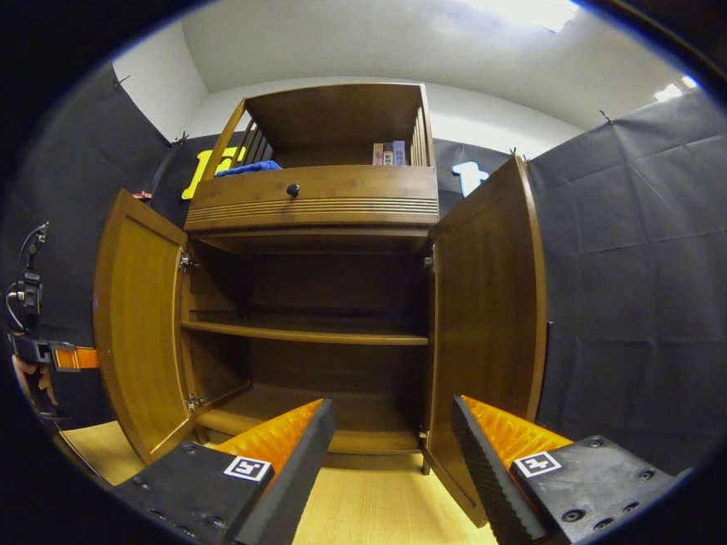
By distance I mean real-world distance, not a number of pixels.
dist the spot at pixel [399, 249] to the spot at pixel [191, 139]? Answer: about 133.5 cm
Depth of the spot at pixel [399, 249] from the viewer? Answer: about 63.5 cm
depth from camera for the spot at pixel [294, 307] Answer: about 80.8 cm
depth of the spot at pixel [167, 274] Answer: about 44.7 cm
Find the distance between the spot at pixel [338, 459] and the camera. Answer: about 47.2 cm
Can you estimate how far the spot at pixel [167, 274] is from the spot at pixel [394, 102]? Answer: about 85.0 cm
